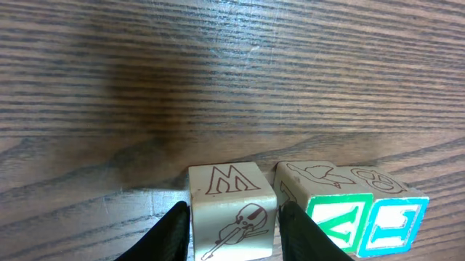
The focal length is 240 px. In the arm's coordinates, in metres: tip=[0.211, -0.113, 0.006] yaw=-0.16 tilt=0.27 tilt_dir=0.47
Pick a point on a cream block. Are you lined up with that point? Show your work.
Cream block: pixel (232, 210)
Spot straight below the gripper: (230, 214)
Error right in the picture ≈ -0.003 m
Error up in the picture ≈ 0.011 m
Picture right, in the arm's axes = (cos(yaw), sin(yaw)) = (cos(-0.16), sin(-0.16)) = (0.987, -0.159)
Picture up, in the arm's axes = (-sin(yaw), cos(yaw)) = (0.159, 0.987)
Move = error right · picture right + error up · picture up = -0.003 · (0.987, -0.159) + 0.011 · (0.159, 0.987) = (-0.001, 0.011) m
Target = tip + move = (0.211, -0.113) + (-0.001, 0.011) = (0.210, -0.102) m
Distance to move = √((-0.001)² + 0.011²) = 0.011 m
Lined up (within 0.02 m)? 0.011 < 0.02, so yes
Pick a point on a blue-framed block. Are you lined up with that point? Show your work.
Blue-framed block: pixel (397, 217)
Spot straight below the gripper: (230, 214)
Error right in the picture ≈ 0.070 m
Error up in the picture ≈ -0.004 m
Picture right, in the arm's axes = (cos(yaw), sin(yaw)) = (cos(-0.16), sin(-0.16)) = (0.987, -0.159)
Picture up, in the arm's axes = (-sin(yaw), cos(yaw)) = (0.159, 0.987)
Move = error right · picture right + error up · picture up = 0.070 · (0.987, -0.159) + (-0.004) · (0.159, 0.987) = (0.068, -0.015) m
Target = tip + move = (0.211, -0.113) + (0.068, -0.015) = (0.279, -0.128) m
Distance to move = √(0.068² + (-0.015)²) = 0.070 m
Lined up (within 0.02 m)? 0.070 ≥ 0.02, so no
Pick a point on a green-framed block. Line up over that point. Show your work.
Green-framed block: pixel (330, 210)
Spot straight below the gripper: (230, 214)
Error right in the picture ≈ 0.037 m
Error up in the picture ≈ 0.005 m
Picture right, in the arm's axes = (cos(yaw), sin(yaw)) = (cos(-0.16), sin(-0.16)) = (0.987, -0.159)
Picture up, in the arm's axes = (-sin(yaw), cos(yaw)) = (0.159, 0.987)
Move = error right · picture right + error up · picture up = 0.037 · (0.987, -0.159) + 0.005 · (0.159, 0.987) = (0.037, -0.001) m
Target = tip + move = (0.211, -0.113) + (0.037, -0.001) = (0.248, -0.114) m
Distance to move = √(0.037² + (-0.001)²) = 0.037 m
Lined up to begin with (within 0.02 m)? 0.037 ≥ 0.02, so no
